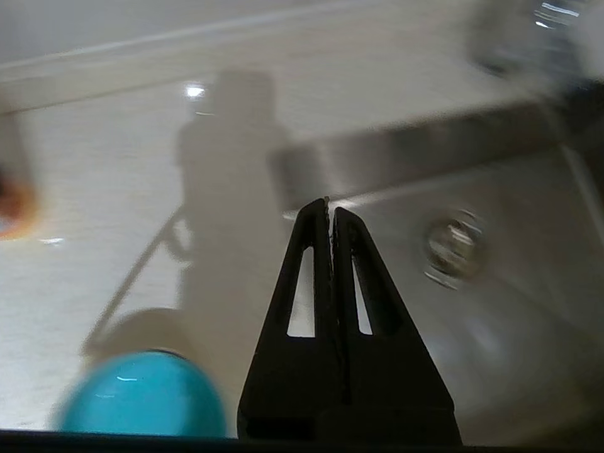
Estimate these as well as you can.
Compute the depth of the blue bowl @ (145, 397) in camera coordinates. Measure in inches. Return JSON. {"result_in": 12.4}
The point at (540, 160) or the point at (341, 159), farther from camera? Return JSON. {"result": "point at (540, 160)"}
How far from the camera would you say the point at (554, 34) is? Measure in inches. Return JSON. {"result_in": 14.9}
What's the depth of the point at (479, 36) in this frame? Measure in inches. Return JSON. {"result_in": 17.8}
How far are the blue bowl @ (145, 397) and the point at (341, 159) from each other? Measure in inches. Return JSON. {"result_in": 11.4}
